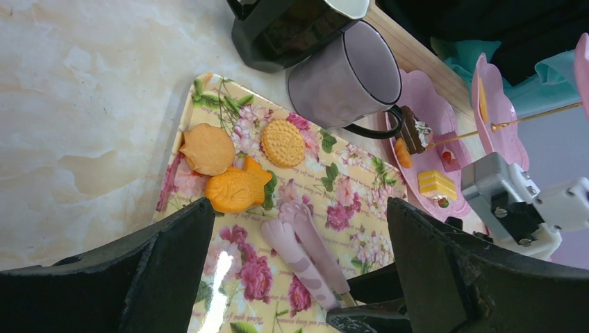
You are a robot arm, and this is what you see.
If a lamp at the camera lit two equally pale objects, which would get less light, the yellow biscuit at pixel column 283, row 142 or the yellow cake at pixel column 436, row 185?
the yellow cake
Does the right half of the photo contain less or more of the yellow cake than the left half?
more
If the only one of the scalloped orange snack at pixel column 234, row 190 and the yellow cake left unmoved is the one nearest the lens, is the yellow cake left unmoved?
no
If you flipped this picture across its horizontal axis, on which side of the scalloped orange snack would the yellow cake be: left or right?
right
